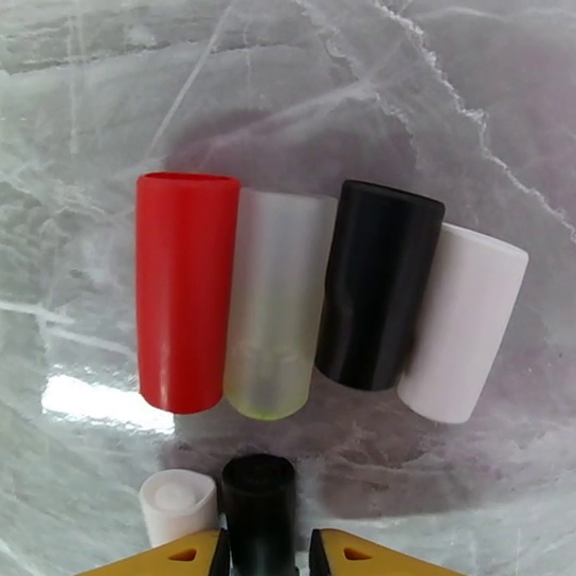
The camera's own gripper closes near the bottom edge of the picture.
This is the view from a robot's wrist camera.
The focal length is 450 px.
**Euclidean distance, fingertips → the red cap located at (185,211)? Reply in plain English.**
Straight-line range from the fingertips to the red cap located at (185,211): 2.8 in.

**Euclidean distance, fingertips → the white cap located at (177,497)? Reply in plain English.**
Straight-line range from the fingertips to the white cap located at (177,497): 1.0 in.

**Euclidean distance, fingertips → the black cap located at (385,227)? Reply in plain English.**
Straight-line range from the fingertips to the black cap located at (385,227): 2.8 in.

